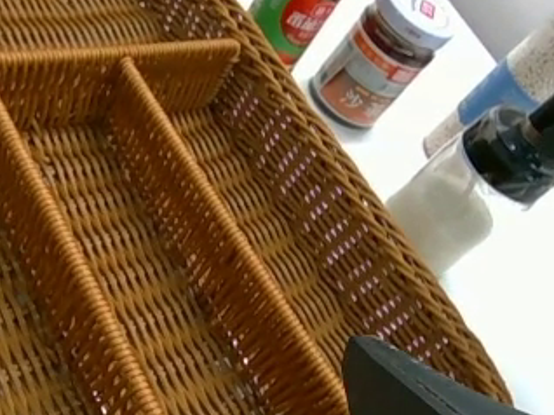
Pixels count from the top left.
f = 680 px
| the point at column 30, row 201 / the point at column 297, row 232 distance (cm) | 18.1 |
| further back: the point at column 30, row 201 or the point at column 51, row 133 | point at column 51, row 133 |
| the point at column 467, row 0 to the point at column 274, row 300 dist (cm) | 64.5 |
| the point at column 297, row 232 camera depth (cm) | 42.2 |
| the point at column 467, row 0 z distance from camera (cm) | 85.3 |
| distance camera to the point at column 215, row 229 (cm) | 33.5 |
